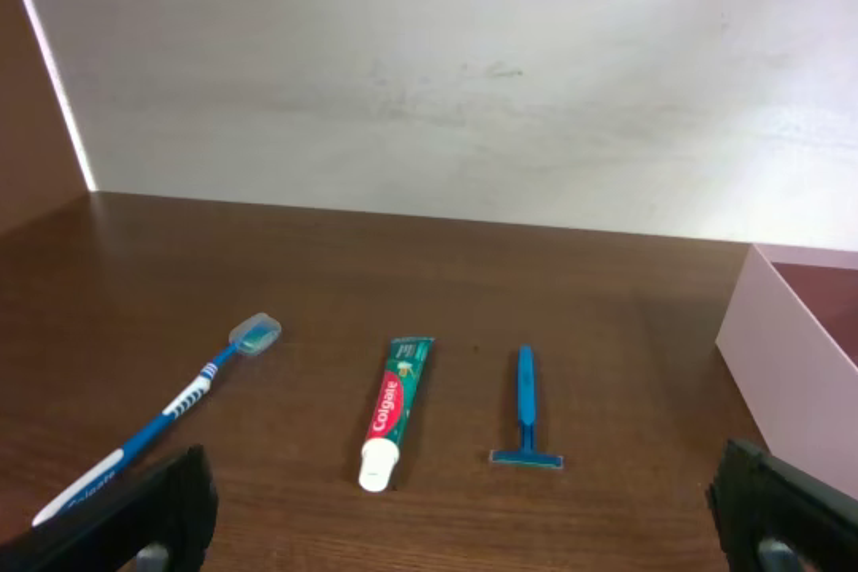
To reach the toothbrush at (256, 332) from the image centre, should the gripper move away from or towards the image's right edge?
Away from.
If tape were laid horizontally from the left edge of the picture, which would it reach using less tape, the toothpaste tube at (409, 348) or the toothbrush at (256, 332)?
The toothbrush.
